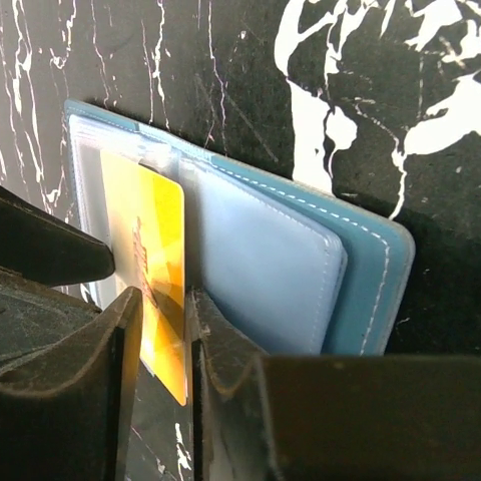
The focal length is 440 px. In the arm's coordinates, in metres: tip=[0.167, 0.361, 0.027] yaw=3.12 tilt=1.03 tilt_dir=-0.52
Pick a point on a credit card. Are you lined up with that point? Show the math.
Credit card: pixel (143, 195)
Where the gripper would land if lowered straight down: (165, 294)
Offset right in the picture: about -0.013 m
Offset up in the picture: about 0.033 m
Picture right, in the arm's axes = (cos(yaw), sin(yaw)) = (cos(3.12), sin(3.12)) = (-1.000, 0.022)
Picture up, in the arm's axes = (-sin(yaw), cos(yaw)) = (-0.022, -1.000)
Move = offset right * picture right + offset up * picture up = -0.013 * (-1.000, 0.022) + 0.033 * (-0.022, -1.000) = (0.012, -0.033) m
New position = tip + move = (0.167, 0.361) + (0.012, -0.033) = (0.179, 0.328) m
Distance to move = sqrt(0.012^2 + (-0.033)^2) = 0.035 m
Lined up (within 0.02 m)? 0.035 >= 0.02, so no
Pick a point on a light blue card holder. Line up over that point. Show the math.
Light blue card holder: pixel (300, 261)
Where the gripper would land if lowered straight down: (165, 294)
Offset right in the picture: about 0.050 m
Offset up in the picture: about 0.033 m
Picture right, in the arm's axes = (cos(yaw), sin(yaw)) = (cos(3.12), sin(3.12)) = (-1.000, 0.022)
Picture up, in the arm's axes = (-sin(yaw), cos(yaw)) = (-0.022, -1.000)
Move = offset right * picture right + offset up * picture up = 0.050 * (-1.000, 0.022) + 0.033 * (-0.022, -1.000) = (-0.051, -0.032) m
New position = tip + move = (0.167, 0.361) + (-0.051, -0.032) = (0.116, 0.329) m
Distance to move = sqrt((-0.051)^2 + (-0.032)^2) = 0.060 m
Lined up to begin with (within 0.02 m)? 0.060 >= 0.02, so no
